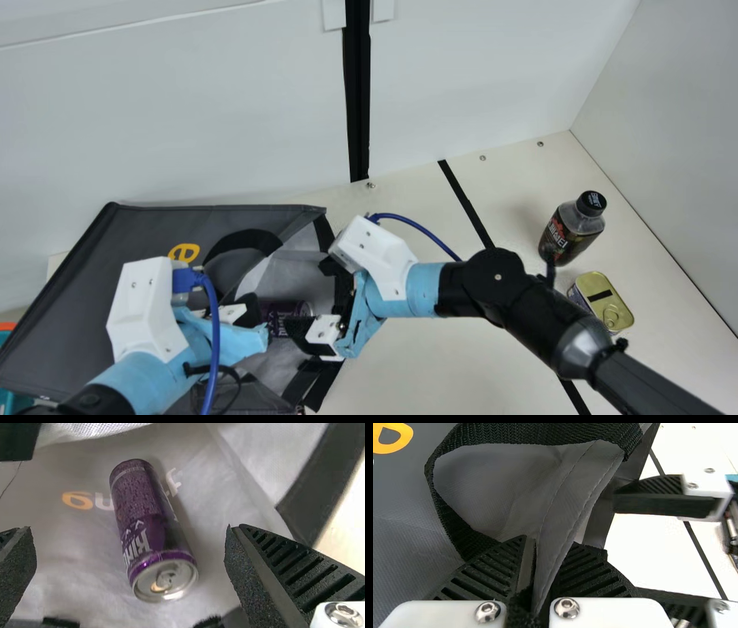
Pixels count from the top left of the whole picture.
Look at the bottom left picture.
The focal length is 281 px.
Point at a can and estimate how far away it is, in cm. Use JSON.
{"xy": [148, 523], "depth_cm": 22.6}
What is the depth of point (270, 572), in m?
0.083
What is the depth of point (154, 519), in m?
0.230
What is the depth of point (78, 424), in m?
0.143
